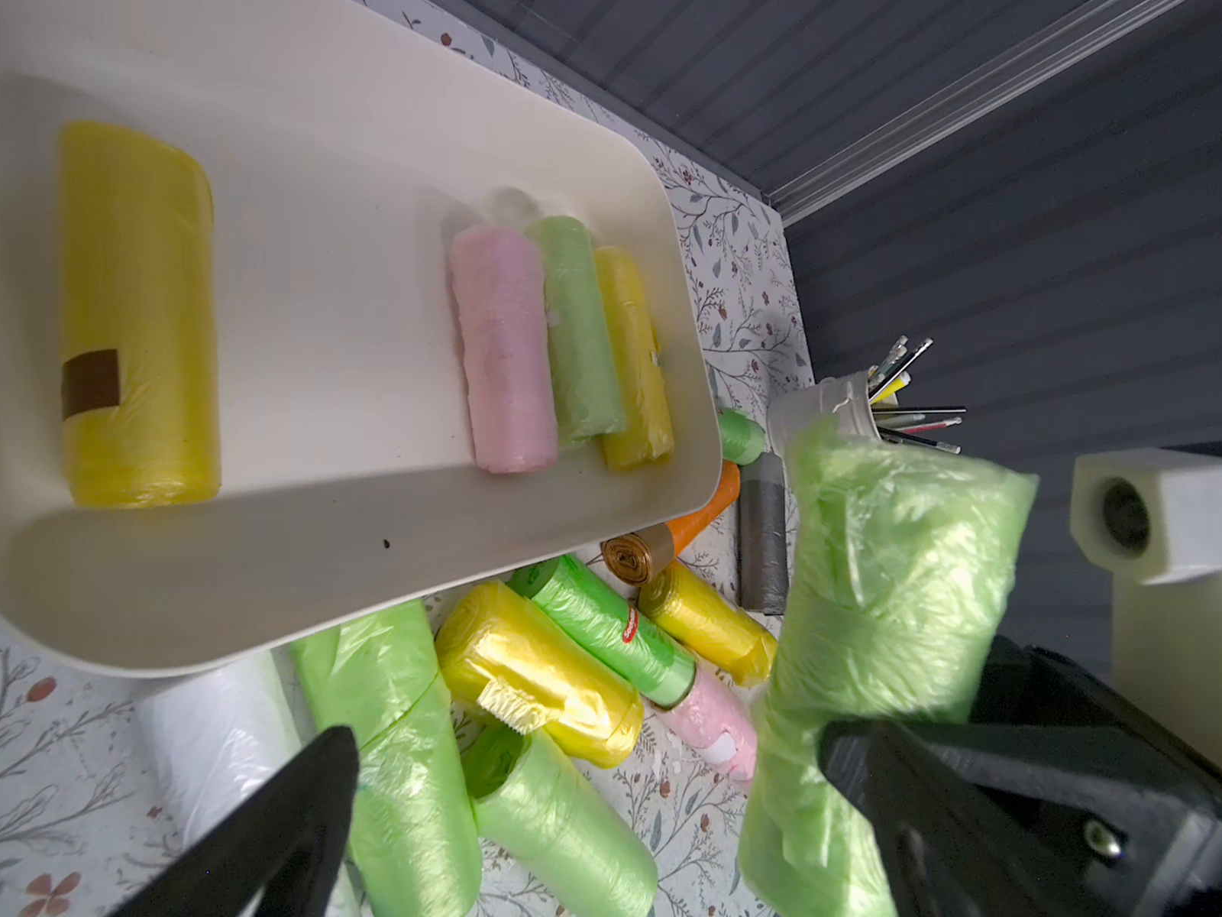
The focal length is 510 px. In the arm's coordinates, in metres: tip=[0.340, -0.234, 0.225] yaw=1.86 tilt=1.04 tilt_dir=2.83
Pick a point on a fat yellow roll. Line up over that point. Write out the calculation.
Fat yellow roll: at (631, 447)
Where the gripper would land: (311, 691)
Gap right in the image ≈ 0.181 m
Gap up in the image ≈ 0.142 m
Image right, in the arm's axes = (cos(yaw), sin(yaw)) = (cos(1.86), sin(1.86)) = (-0.285, 0.958)
Image up, in the arm's axes = (-sin(yaw), cos(yaw)) = (-0.958, -0.285)
Move = gap right × image right + gap up × image up = 0.181 × (-0.285, 0.958) + 0.142 × (-0.958, -0.285) = (-0.188, 0.133) m
Target = tip + move = (0.340, -0.234) + (-0.188, 0.133) = (0.152, -0.101) m
Length of the move = √((-0.188)² + 0.133²) = 0.230 m
Lined up before the move (within 0.02 m)? 0.230 ≥ 0.02, so no
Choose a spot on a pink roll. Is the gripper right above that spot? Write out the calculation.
Pink roll: at (498, 275)
Where the gripper would land: (311, 691)
Gap right in the image ≈ 0.056 m
Gap up in the image ≈ 0.208 m
Image right, in the arm's axes = (cos(yaw), sin(yaw)) = (cos(1.86), sin(1.86)) = (-0.285, 0.958)
Image up, in the arm's axes = (-sin(yaw), cos(yaw)) = (-0.958, -0.285)
Move = gap right × image right + gap up × image up = 0.056 × (-0.285, 0.958) + 0.208 × (-0.958, -0.285) = (-0.215, -0.006) m
Target = tip + move = (0.340, -0.234) + (-0.215, -0.006) = (0.125, -0.240) m
Length of the move = √((-0.215)² + (-0.006)²) = 0.215 m
Lined up (within 0.02 m)? 0.215 ≥ 0.02, so no
